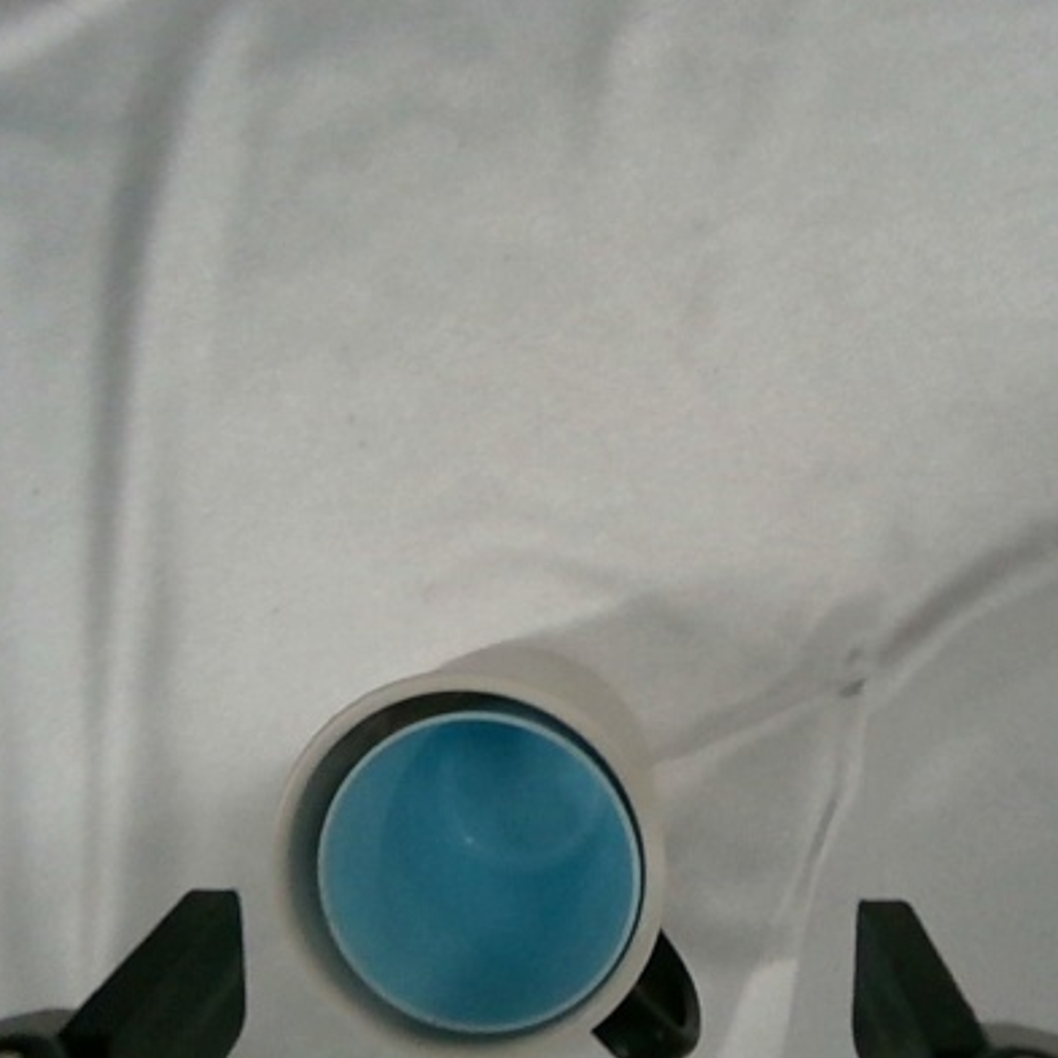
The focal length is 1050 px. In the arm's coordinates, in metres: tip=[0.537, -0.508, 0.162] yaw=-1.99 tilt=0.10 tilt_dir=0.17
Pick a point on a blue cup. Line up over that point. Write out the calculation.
Blue cup: pixel (477, 868)
Spot straight below the gripper: (613, 746)
Error right in the image ≈ -0.041 m
Error up in the image ≈ -0.034 m
Image right, in the arm's axes = (cos(yaw), sin(yaw)) = (cos(-1.99), sin(-1.99)) = (-0.407, -0.913)
Image up, in the arm's axes = (-sin(yaw), cos(yaw)) = (0.913, -0.407)
Move = error right × image right + error up × image up = -0.041 × (-0.407, -0.913) + (-0.034) × (0.913, -0.407) = (-0.014, 0.051) m
Goal = tip + move = (0.537, -0.508) + (-0.014, 0.051) = (0.523, -0.457) m
Length of the move = √((-0.014)² + 0.051²) = 0.053 m
Already lined up (within 0.02 m)? 0.053 ≥ 0.02, so no
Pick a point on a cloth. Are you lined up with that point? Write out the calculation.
Cloth: pixel (827, 302)
Spot straight below the gripper: (613, 746)
Error right in the image ≈ 0.069 m
Error up in the image ≈ 0.136 m
Image right, in the arm's axes = (cos(yaw), sin(yaw)) = (cos(-1.99), sin(-1.99)) = (-0.407, -0.913)
Image up, in the arm's axes = (-sin(yaw), cos(yaw)) = (0.913, -0.407)
Move = error right × image right + error up × image up = 0.069 × (-0.407, -0.913) + 0.136 × (0.913, -0.407) = (0.096, -0.118) m
Goal = tip + move = (0.537, -0.508) + (0.096, -0.118) = (0.633, -0.626) m
Length of the move = √(0.096² + (-0.118)²) = 0.152 m
Lined up (within 0.02 m)? 0.152 ≥ 0.02, so no
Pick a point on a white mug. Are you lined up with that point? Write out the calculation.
White mug: pixel (321, 814)
Spot straight below the gripper: (613, 746)
Error right in the image ≈ -0.064 m
Error up in the image ≈ 0.001 m
Image right, in the arm's axes = (cos(yaw), sin(yaw)) = (cos(-1.99), sin(-1.99)) = (-0.407, -0.913)
Image up, in the arm's axes = (-sin(yaw), cos(yaw)) = (0.913, -0.407)
Move = error right × image right + error up × image up = -0.064 × (-0.407, -0.913) + 0.001 × (0.913, -0.407) = (0.027, 0.058) m
Goal = tip + move = (0.537, -0.508) + (0.027, 0.058) = (0.564, -0.450) m
Length of the move = √(0.027² + 0.058²) = 0.064 m
Lined up (within 0.02 m)? 0.064 ≥ 0.02, so no
